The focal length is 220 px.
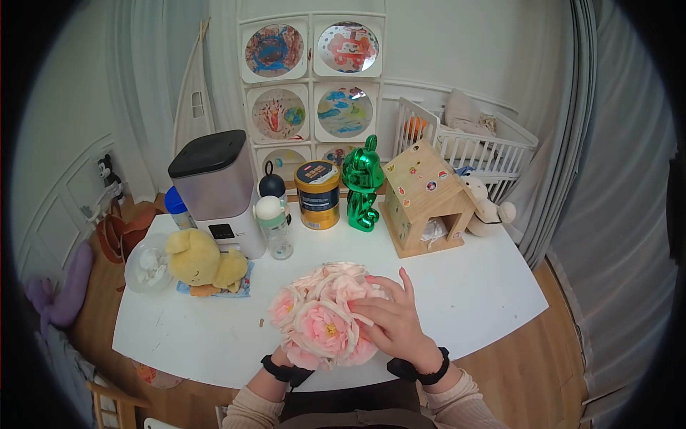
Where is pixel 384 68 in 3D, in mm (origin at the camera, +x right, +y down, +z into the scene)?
(247, -983, 1288)

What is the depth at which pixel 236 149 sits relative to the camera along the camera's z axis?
0.41 m

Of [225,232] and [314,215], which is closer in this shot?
[225,232]

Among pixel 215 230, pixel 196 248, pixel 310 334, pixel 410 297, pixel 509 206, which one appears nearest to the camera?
pixel 310 334

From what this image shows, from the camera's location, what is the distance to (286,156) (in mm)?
1747

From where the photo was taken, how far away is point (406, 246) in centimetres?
60.2

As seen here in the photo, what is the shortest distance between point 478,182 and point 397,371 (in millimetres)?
649

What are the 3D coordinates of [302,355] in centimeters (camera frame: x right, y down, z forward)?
(-6.4, 20.3, 25.3)

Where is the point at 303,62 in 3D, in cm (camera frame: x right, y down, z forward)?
(-30.0, -97.5, 119.9)

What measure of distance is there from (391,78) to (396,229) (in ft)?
4.03

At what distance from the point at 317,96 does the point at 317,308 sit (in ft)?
4.89

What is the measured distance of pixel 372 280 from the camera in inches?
11.41

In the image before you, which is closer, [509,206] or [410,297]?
[410,297]

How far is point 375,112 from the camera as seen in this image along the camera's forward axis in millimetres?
1526

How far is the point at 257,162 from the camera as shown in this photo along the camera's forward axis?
5.606 feet

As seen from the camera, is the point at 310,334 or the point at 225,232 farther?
the point at 225,232

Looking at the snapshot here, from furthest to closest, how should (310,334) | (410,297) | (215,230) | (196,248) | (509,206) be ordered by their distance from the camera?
(509,206)
(215,230)
(196,248)
(410,297)
(310,334)

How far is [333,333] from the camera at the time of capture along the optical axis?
0.24 meters

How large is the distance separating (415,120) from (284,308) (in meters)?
1.46

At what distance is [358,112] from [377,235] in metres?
1.16

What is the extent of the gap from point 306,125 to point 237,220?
1.24m

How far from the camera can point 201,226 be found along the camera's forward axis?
1.536 feet

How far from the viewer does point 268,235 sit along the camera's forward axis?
534 millimetres
